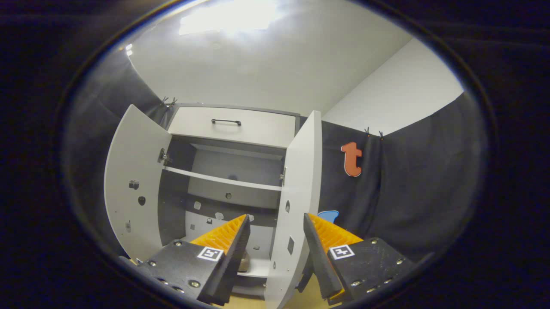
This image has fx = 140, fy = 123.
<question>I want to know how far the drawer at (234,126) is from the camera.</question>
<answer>47.5 cm</answer>
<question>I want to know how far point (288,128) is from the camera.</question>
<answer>50.4 cm</answer>
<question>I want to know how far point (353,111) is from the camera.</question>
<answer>183.4 cm</answer>
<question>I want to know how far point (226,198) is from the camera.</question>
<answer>65.7 cm</answer>
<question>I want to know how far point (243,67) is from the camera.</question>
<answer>168.9 cm</answer>
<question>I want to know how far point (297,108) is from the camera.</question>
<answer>273.2 cm</answer>
